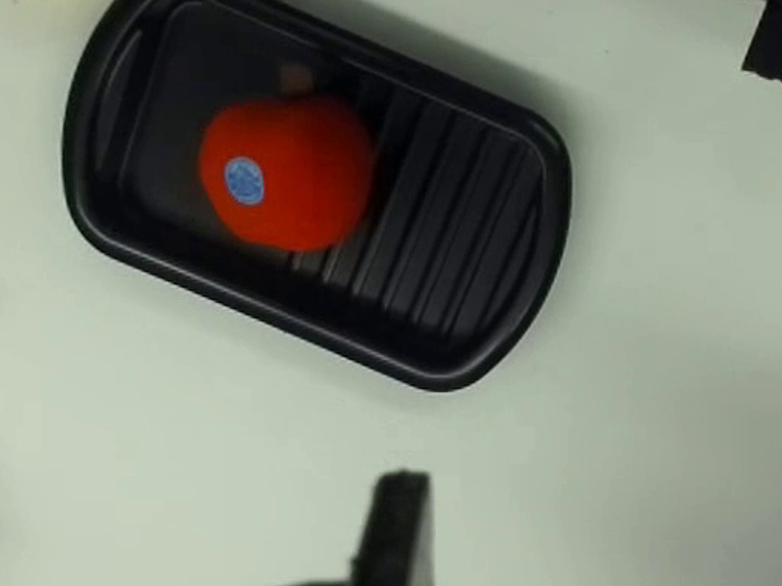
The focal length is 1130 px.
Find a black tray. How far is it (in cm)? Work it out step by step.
Location: (417, 297)
Edges: (75, 78), (549, 281)
Apparent size = √((549 - 75)² + (281 - 78)²) = 516 px
Real size ≈ 25.5 cm
Distance from the camera = focal length · real size / apparent size = 1130 · 25.5 / 516 = 55.8 cm
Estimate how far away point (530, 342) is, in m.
0.600
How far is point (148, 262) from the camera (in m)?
0.578
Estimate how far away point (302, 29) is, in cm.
54.2
